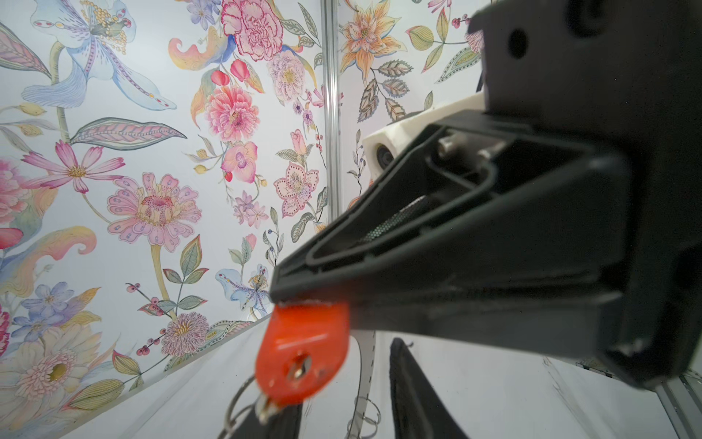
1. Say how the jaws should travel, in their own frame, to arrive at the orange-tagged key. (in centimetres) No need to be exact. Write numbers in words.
one centimetre left / four centimetres up / two centimetres back
